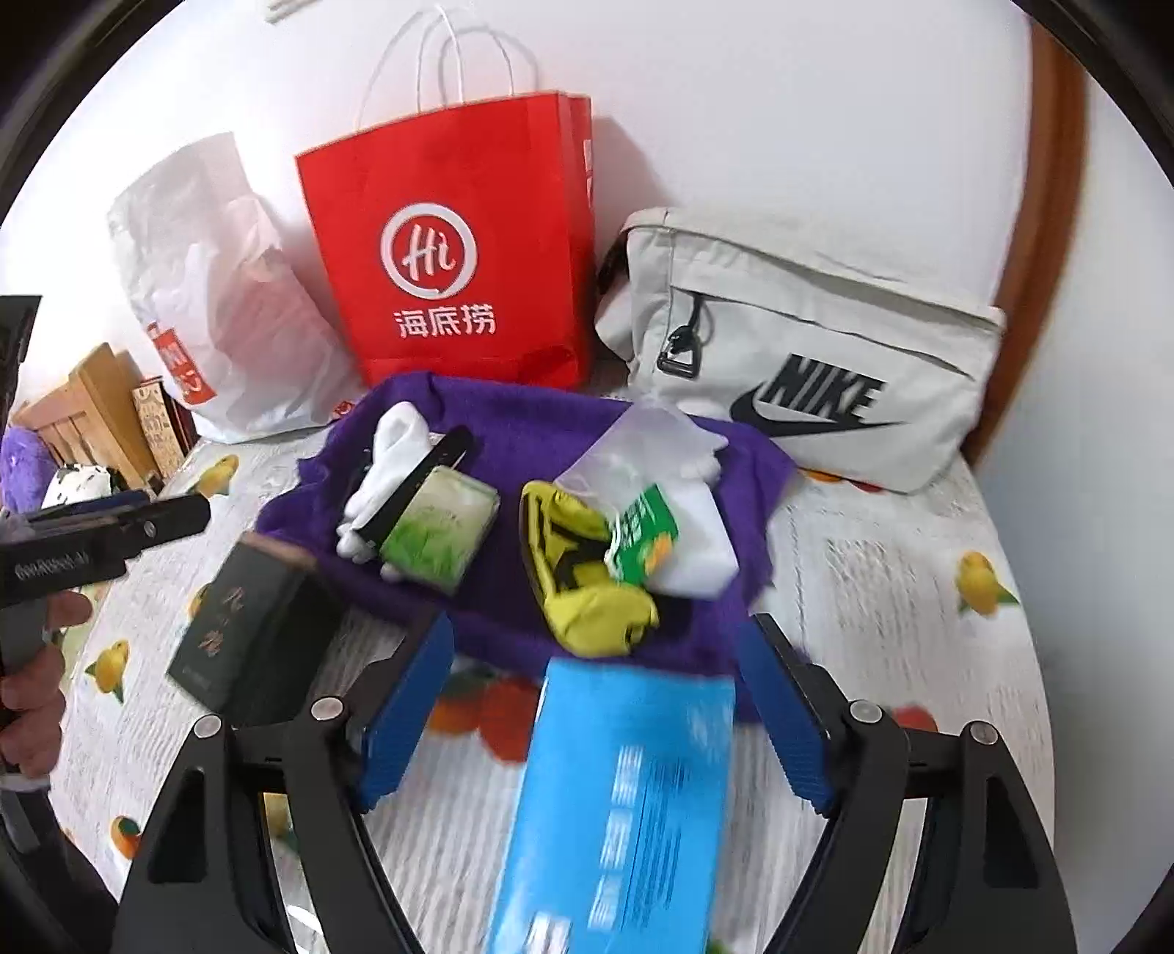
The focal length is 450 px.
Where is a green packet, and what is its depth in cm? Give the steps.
Location: (646, 531)
Edges: (609, 570), (669, 510)
Size in pixels = sqrt((669 - 609)^2 + (570 - 510)^2) = 85 px
Physical size ≈ 4.6 cm
Depth = focal length * physical size / size in pixels = 450 * 4.6 / 85 = 24.4 cm
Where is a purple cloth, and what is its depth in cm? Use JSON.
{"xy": [532, 432], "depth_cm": 37.4}
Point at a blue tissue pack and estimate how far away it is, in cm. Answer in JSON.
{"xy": [621, 803], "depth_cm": 15.0}
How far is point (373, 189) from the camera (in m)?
0.26
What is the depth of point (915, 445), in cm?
30.0
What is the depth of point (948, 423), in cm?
28.5
